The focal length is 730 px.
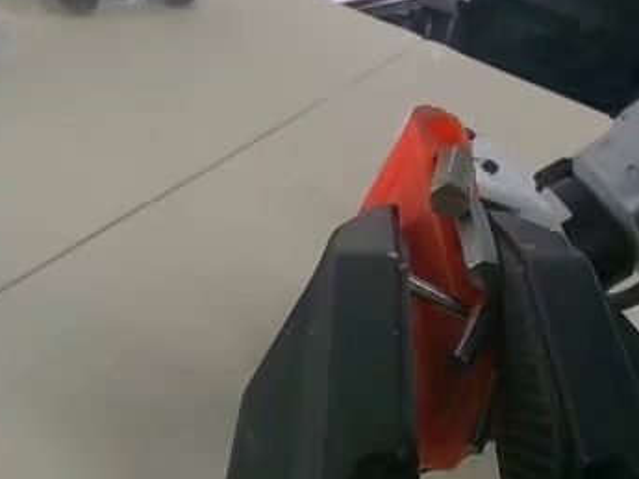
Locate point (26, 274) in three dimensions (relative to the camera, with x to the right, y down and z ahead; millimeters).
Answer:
(-133, 16, 347)

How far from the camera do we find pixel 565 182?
271 mm

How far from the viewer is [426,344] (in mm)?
85

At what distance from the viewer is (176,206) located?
41.2 centimetres

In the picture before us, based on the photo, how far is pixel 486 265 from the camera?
8.0 cm

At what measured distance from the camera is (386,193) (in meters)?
0.11

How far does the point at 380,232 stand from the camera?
0.08m

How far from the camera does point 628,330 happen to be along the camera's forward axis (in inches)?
2.76

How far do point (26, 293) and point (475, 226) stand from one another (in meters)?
0.29

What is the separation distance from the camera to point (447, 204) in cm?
8.9

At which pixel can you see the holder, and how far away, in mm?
(423, 180), 98 mm

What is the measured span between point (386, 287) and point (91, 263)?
31.2 centimetres

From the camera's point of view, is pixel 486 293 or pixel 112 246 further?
pixel 112 246

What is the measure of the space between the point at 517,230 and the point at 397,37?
2.262 feet

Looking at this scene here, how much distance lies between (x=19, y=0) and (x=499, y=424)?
61.4 centimetres

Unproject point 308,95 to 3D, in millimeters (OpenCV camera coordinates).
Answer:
(-8, -117, 584)
